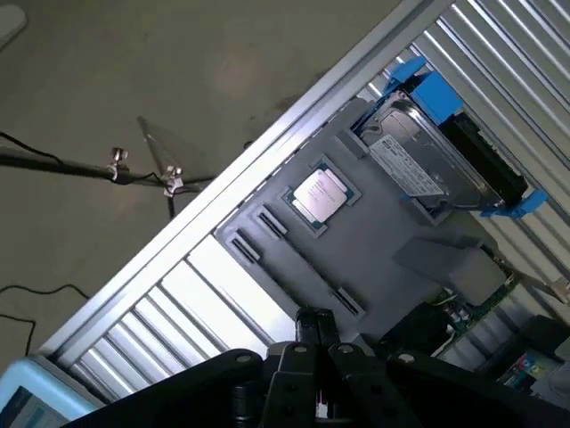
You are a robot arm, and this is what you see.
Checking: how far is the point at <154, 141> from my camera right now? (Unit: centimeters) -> approx. 122.4 cm
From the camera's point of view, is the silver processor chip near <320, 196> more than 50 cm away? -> no
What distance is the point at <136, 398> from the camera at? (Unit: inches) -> approx. 3.2 in
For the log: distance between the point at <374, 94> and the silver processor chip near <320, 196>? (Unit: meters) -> approx. 0.125 m
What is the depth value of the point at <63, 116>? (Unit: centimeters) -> approx. 122.1 cm
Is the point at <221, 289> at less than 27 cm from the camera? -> no
